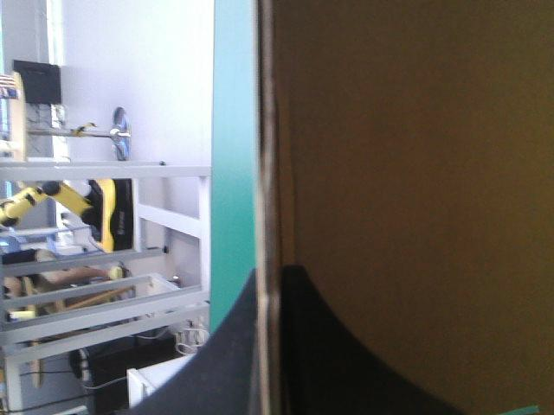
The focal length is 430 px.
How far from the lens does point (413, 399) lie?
6.0 centimetres

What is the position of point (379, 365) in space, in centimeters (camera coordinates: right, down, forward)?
(1.8, 3.0, 7.1)

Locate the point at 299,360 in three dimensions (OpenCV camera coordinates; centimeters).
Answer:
(0.4, 3.0, 7.4)

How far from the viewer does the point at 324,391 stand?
0.206 feet

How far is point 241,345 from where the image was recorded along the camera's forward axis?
78 mm

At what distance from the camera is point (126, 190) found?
2.85 meters

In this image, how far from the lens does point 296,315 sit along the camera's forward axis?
3.50 inches

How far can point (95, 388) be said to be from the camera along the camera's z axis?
2333 millimetres

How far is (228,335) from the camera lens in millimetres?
82

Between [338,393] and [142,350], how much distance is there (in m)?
2.70

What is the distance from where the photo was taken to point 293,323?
86 mm

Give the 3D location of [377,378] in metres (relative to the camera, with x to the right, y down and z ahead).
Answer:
(0.016, 0.030, 0.067)

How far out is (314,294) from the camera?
0.321 feet

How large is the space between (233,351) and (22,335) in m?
1.73
